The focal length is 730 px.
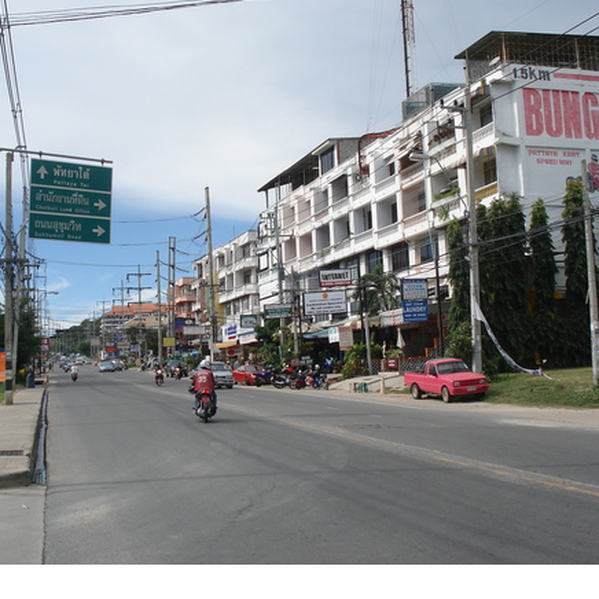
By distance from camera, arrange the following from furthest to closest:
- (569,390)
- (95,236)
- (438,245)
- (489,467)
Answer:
(438,245), (569,390), (95,236), (489,467)

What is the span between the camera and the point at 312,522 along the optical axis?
7798 millimetres

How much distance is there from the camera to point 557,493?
8.79 m

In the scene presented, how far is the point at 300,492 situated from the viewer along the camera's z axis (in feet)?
31.1

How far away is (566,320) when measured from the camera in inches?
1281

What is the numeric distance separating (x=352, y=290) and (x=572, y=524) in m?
37.3

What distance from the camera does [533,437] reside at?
14854 mm

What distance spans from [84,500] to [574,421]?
1372 cm

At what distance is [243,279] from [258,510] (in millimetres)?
66833

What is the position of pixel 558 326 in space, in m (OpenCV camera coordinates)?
(11.30, 1.15, 32.43)

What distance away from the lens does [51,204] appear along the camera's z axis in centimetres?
1644

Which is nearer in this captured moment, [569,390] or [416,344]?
[569,390]

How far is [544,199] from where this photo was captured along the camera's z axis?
33.7 m

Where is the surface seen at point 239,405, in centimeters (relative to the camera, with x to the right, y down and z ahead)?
(-218, 386, 2667)

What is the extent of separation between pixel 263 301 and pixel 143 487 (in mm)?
55335

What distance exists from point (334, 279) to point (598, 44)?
18467 mm

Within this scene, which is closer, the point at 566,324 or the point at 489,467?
the point at 489,467

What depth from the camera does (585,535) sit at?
6952 millimetres

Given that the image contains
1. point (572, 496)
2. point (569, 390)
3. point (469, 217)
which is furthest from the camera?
point (469, 217)

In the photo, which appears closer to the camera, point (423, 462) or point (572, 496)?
point (572, 496)

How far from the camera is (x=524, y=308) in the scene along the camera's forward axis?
32352 mm

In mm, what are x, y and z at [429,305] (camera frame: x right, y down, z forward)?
(6695, 299, 37978)

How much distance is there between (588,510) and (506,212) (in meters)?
25.6
